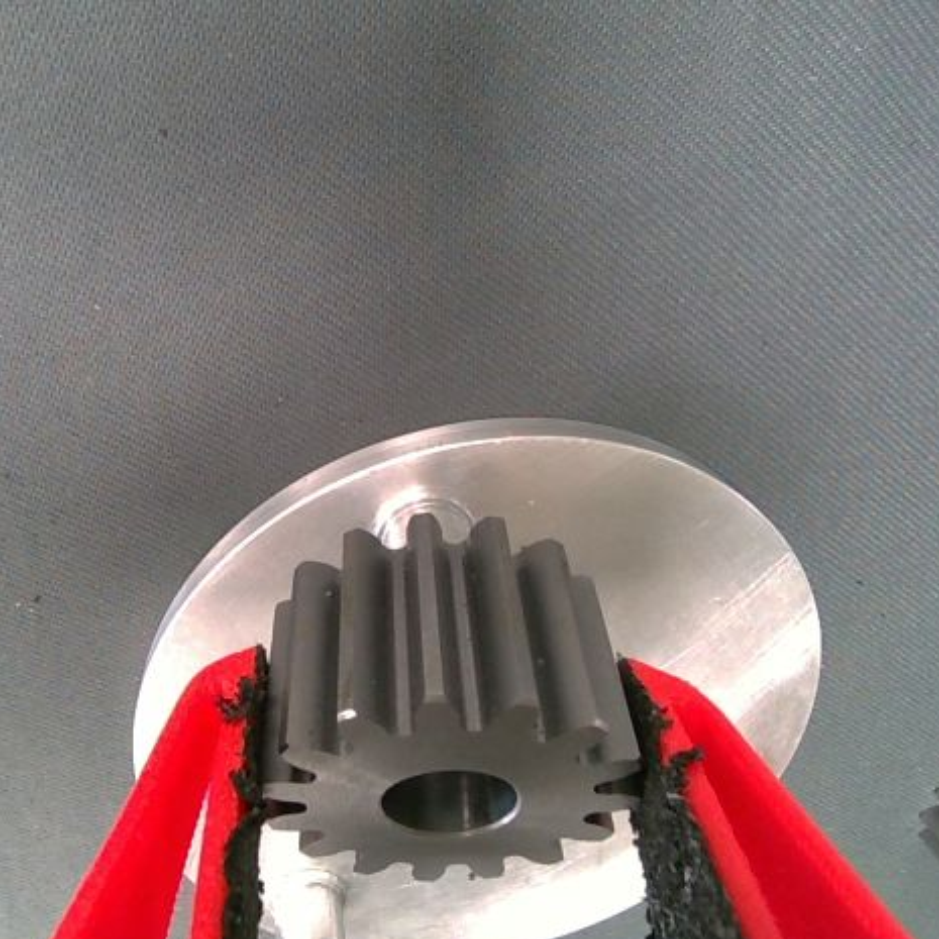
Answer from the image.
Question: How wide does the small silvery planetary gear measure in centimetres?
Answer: 3.8 cm

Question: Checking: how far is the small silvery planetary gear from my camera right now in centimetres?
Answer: 7.7 cm

